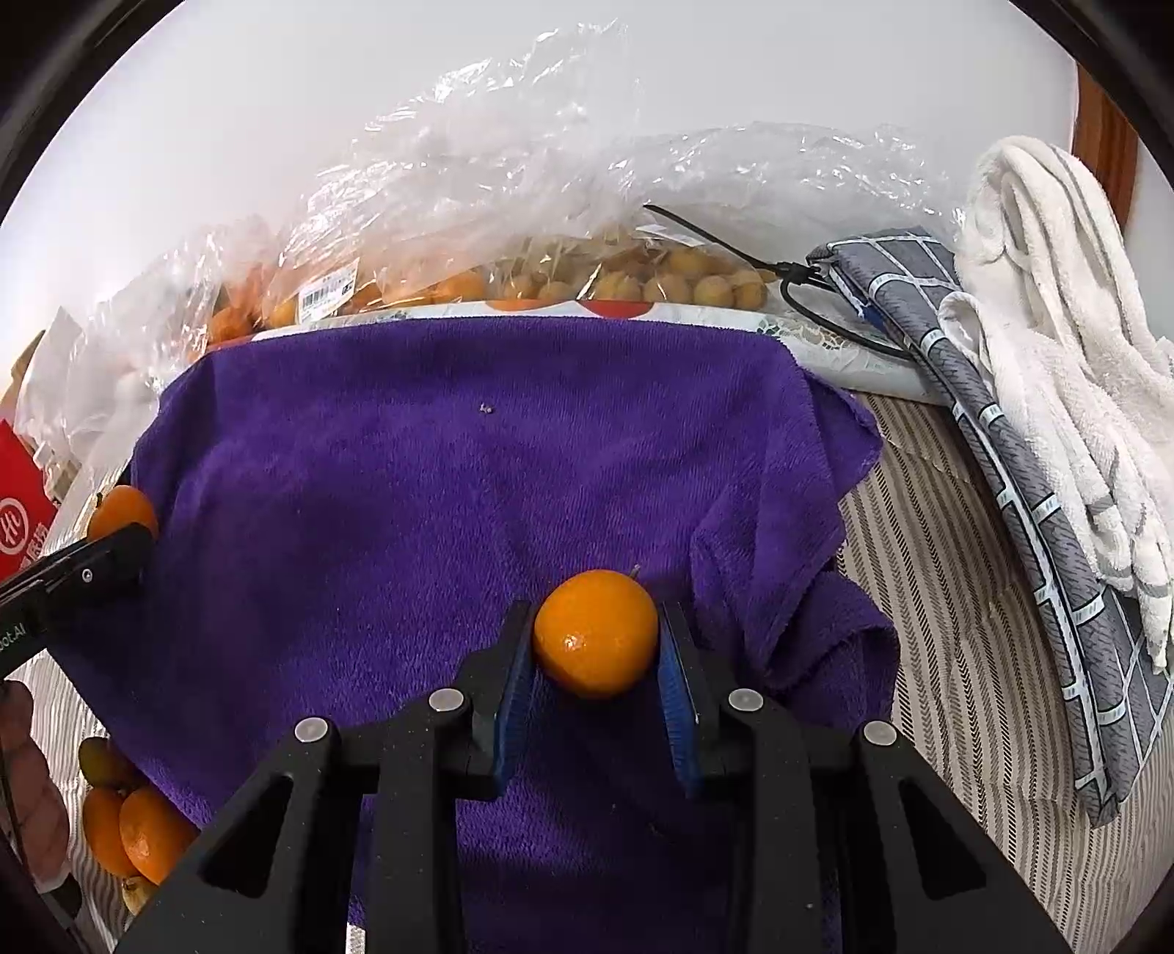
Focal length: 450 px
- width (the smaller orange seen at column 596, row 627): 0.031m
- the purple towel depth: 0.163m
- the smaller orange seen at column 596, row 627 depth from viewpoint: 0.100m
